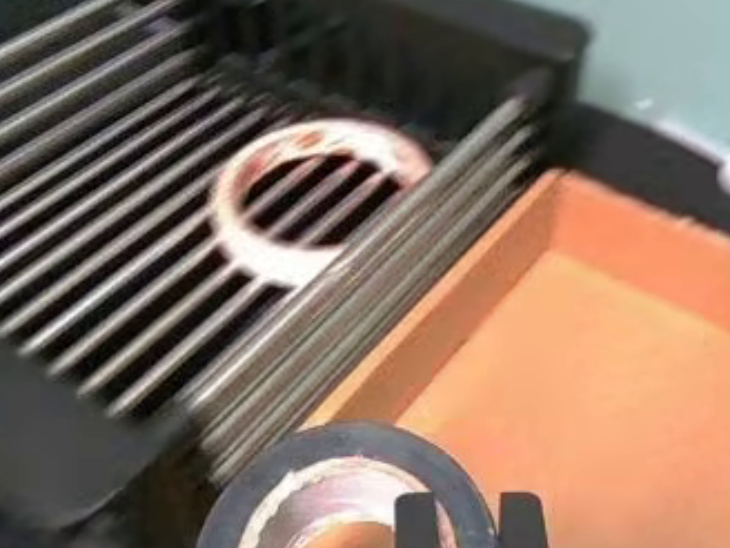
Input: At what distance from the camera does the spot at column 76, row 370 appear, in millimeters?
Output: Looks like 333 mm.
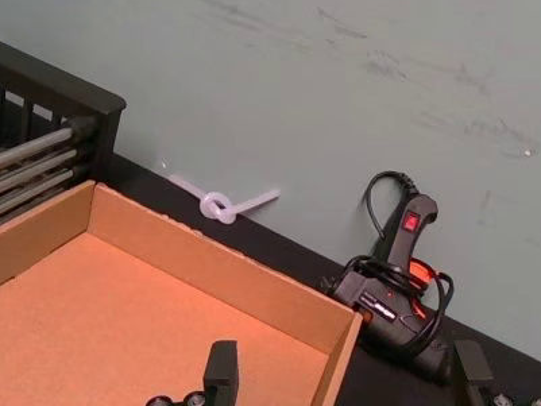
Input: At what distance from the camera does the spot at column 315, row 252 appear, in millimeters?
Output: Looks like 447 mm.
